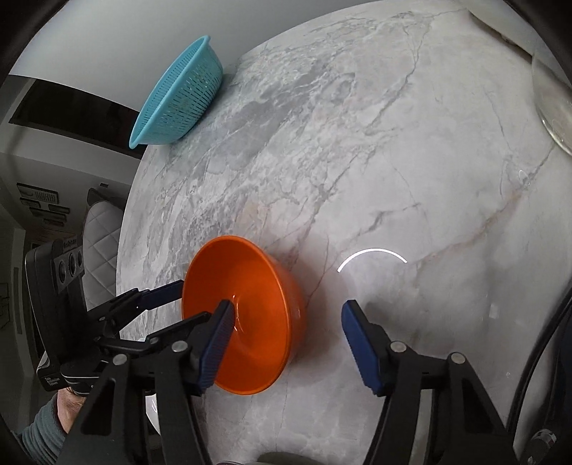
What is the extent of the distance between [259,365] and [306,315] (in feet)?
0.184

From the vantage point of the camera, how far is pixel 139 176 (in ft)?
1.680

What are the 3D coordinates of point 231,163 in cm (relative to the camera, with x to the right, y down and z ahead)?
(-6.5, -9.8, 24.1)

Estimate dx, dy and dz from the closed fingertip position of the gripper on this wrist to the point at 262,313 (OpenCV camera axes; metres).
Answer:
(-0.021, 0.019, 0.043)

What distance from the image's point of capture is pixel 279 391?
161mm

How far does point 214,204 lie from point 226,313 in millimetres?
174

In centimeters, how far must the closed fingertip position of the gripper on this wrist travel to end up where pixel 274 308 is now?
4.1

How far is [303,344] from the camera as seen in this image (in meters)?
0.156

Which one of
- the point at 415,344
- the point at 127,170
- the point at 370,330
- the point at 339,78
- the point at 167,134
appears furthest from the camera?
the point at 127,170

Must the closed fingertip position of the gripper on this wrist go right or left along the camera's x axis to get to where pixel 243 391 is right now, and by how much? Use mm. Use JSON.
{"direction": "left", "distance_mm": 30}

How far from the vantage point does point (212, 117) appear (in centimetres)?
29.8

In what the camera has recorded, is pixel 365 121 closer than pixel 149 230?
Yes

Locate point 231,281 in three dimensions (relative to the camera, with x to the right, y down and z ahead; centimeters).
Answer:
(-4.8, 3.1, 18.4)

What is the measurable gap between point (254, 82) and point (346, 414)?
40.6cm

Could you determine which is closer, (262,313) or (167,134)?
(262,313)

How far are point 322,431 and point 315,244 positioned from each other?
0.160 meters

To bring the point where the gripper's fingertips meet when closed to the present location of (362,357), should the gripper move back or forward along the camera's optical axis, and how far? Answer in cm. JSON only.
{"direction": "back", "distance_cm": 4.6}

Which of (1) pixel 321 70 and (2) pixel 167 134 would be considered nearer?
(1) pixel 321 70

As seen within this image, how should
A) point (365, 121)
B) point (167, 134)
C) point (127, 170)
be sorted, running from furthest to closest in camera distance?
point (127, 170), point (167, 134), point (365, 121)

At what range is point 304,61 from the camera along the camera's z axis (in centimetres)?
20.4

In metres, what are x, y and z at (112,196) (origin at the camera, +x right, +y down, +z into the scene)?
(-1.898, -0.539, 1.778)

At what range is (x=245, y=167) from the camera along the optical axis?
22.5 cm

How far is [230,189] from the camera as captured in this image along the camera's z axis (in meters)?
0.233

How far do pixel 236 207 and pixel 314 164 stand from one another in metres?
0.095

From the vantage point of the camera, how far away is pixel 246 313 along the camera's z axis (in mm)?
181

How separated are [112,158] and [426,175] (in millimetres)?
2447

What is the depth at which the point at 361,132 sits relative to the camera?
15.3cm
